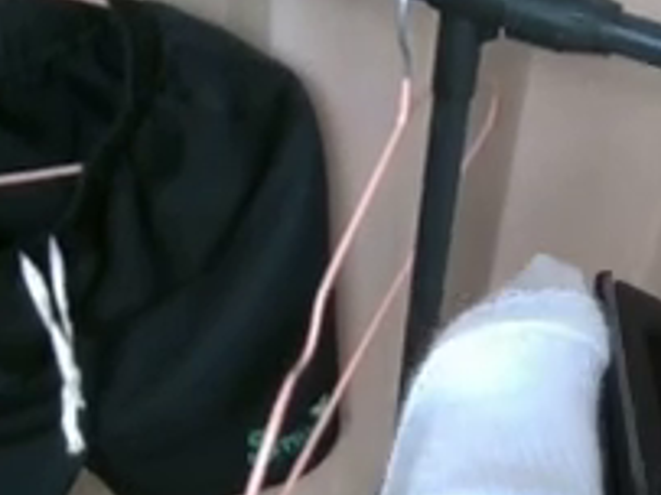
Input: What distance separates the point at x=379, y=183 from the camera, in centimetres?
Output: 94.1cm
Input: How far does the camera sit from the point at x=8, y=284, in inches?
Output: 28.6in
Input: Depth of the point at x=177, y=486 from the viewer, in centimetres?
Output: 97.5cm
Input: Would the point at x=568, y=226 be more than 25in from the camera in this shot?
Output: yes
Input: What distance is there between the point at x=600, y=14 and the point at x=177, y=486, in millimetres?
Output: 644mm
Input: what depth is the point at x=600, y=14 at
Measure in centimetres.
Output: 48.1cm
